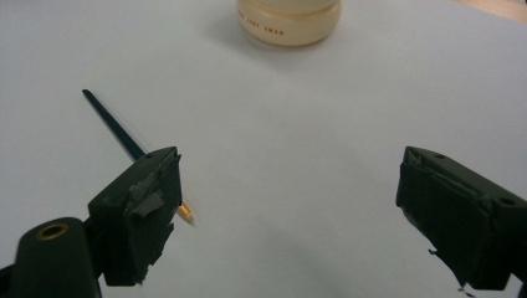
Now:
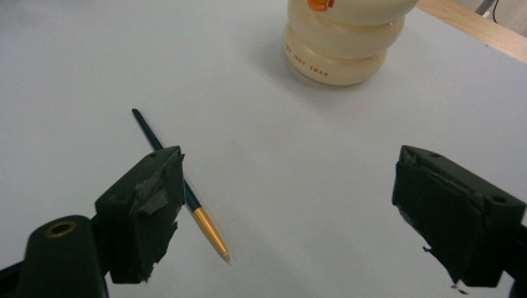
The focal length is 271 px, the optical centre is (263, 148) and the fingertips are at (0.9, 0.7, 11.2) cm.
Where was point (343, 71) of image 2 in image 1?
[301, 28]
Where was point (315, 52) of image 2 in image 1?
[269, 13]
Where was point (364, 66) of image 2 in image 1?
[323, 19]
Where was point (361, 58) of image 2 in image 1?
[318, 10]
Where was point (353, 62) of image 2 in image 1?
[308, 16]
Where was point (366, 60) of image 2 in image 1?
[324, 11]
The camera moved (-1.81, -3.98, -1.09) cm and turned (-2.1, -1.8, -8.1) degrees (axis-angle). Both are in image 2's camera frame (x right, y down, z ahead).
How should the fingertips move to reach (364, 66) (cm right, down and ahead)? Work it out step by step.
In image 1: (323, 19)
Lens distortion: small
Without the rotation = (323, 19) rotated by (2.1, 1.8, 8.1) degrees = (352, 16)
Parallax in y = 16 − 66 = -50 px
Pixels from centre = 16 − 148 = -132 px
Depth = (focal length × move down − pixels from centre × move ahead) / parallax = (271 × (-3.98) − (-132) × (-1.09)) / (-50) = (-1078.58 − 143.88) / (-50) = -1222.46 / (-50) = 24.4 cm
Right of the camera ≈ 9.2 cm
Down from the camera ≈ -7.5 cm
From the fingertips = (right, down, depth) − fingertips = (9.2, -7.5, 24.4) − (0.9, 0.7, 11.2) = (8.3, -8.2, 13.2) cm
If I closed now, would that point be between the fingertips? no
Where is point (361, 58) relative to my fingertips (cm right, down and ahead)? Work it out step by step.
In image 1: (318, 10)
Lens distortion: small
Without the rotation = (318, 10) rotated by (2.1, 1.8, 8.1) degrees = (348, 6)
Parallax in y = 6 − 58 = -52 px
Pixels from centre = 6 − 148 = -142 px
Depth = (focal length × move down − pixels from centre × move ahead) / parallax = (271 × (-3.98) − (-142) × (-1.09)) / (-52) = (-1078.58 − 154.78) / (-52) = -1233.36 / (-52) = 23.7 cm
Right of the camera = (x − centre x) × depth / focal length = (361 − 263) × 23.7 / 271 = 8.6 cm
Down from the camera = (y − centre y) × depth / focal length = (58 − 148) × 23.7 / 271 = -7.9 cm
From the fingertips = (right, down, depth) − fingertips = (8.6, -7.9, 23.7) − (0.9, 0.7, 11.2) = (7.7, -8.6, 12.5) cm
If I closed now, would that point be between the fingertips? no
